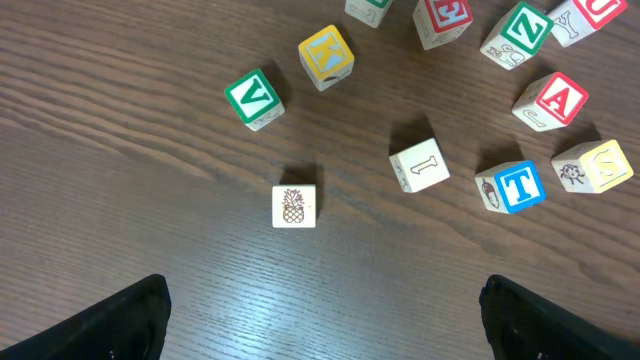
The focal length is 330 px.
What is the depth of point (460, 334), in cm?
25.9
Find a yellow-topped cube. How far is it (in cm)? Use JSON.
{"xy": [327, 59], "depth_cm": 22.8}
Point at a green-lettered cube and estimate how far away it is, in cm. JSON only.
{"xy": [252, 95], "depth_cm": 22.8}
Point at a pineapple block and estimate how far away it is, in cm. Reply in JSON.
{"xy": [292, 196], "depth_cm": 22.8}
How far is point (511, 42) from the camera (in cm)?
23.0
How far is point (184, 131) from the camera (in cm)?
25.9
